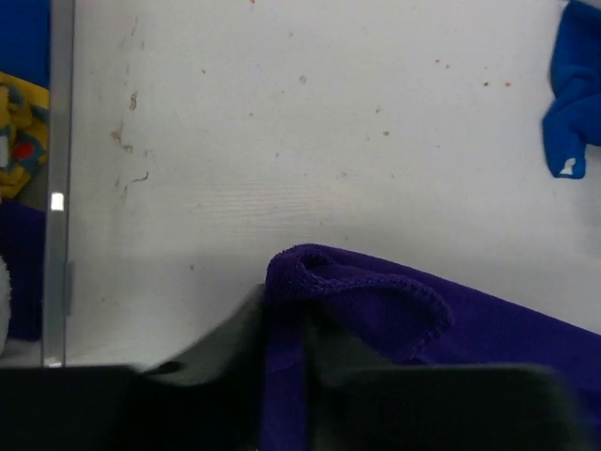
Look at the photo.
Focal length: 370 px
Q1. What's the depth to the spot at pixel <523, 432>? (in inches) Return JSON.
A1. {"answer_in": 1.2}

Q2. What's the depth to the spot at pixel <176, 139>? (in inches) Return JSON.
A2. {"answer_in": 13.0}

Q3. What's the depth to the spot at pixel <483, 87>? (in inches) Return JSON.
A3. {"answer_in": 17.7}

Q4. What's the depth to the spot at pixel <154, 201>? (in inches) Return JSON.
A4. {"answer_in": 12.8}

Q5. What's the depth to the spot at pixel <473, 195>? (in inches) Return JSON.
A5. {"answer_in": 17.6}

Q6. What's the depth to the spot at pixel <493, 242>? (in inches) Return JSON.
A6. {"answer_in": 18.0}

